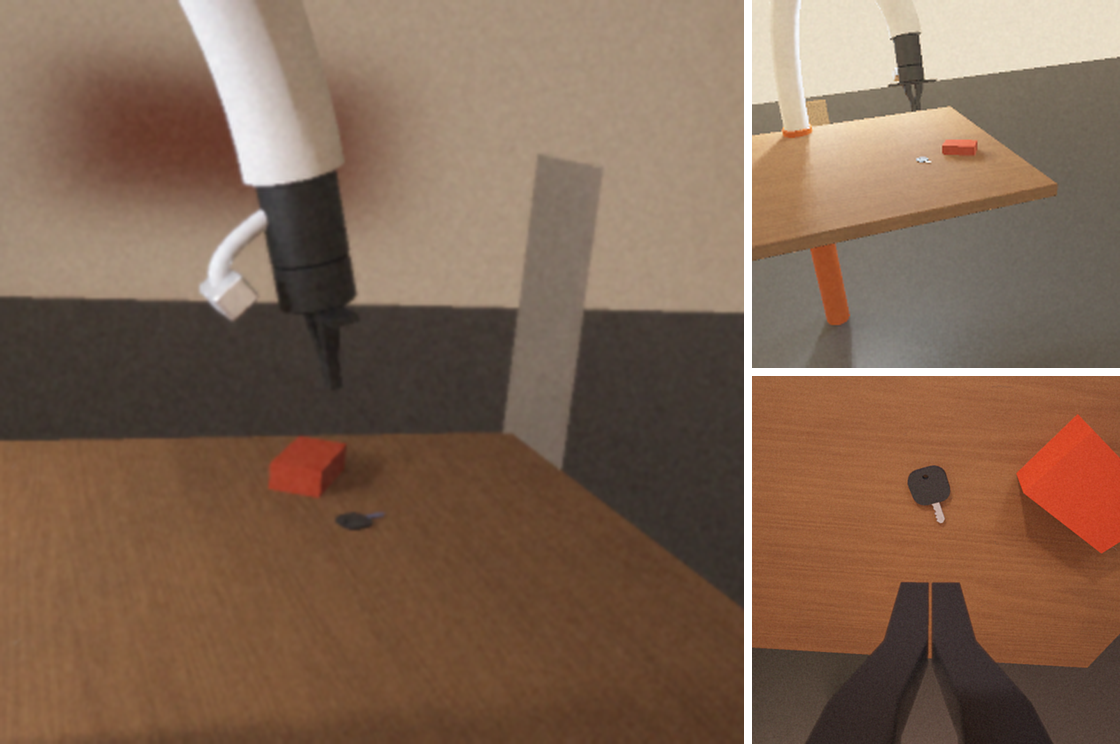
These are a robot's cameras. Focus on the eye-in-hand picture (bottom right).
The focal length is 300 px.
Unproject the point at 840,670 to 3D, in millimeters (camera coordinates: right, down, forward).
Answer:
(-684, 787, 2111)

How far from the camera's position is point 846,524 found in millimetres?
232

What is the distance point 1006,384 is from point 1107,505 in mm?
96

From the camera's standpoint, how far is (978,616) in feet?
1.036

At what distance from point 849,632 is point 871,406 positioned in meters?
0.252

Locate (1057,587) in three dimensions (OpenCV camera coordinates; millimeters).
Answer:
(115, 26, 281)

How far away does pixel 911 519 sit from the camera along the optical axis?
22.8 centimetres

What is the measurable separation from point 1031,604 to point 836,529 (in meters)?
0.199

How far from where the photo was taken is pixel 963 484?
0.206m

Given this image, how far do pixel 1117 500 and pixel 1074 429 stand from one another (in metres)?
0.053

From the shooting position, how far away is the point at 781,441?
186mm

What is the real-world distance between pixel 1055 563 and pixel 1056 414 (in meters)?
0.128

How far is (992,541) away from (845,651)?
0.802 feet

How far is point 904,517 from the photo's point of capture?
0.227 meters

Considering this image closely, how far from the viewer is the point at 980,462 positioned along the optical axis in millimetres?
195

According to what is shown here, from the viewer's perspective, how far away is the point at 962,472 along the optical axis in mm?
200

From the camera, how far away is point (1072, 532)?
23.5cm

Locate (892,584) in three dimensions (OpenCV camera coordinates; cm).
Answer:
(-4.1, 2.4, 28.3)
